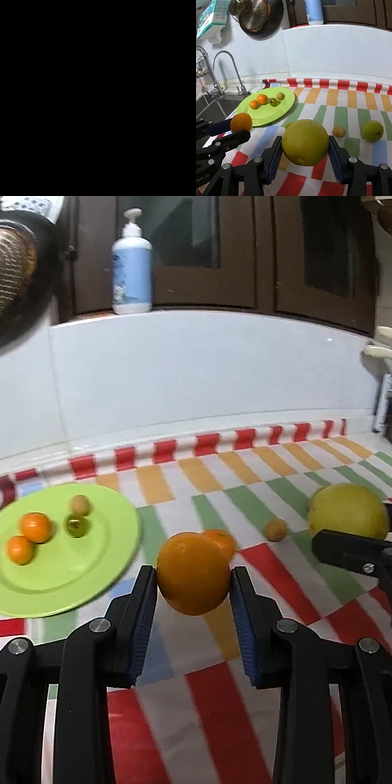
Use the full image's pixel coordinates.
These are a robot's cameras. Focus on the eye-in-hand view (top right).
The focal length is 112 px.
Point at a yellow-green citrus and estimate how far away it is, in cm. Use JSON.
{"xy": [305, 142], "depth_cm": 9.4}
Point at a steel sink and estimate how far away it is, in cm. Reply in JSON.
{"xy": [209, 105], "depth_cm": 52.6}
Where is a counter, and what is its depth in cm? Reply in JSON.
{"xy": [357, 110], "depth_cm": 31.0}
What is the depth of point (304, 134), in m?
0.10
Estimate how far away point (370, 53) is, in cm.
31.3
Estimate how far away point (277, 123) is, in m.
0.31
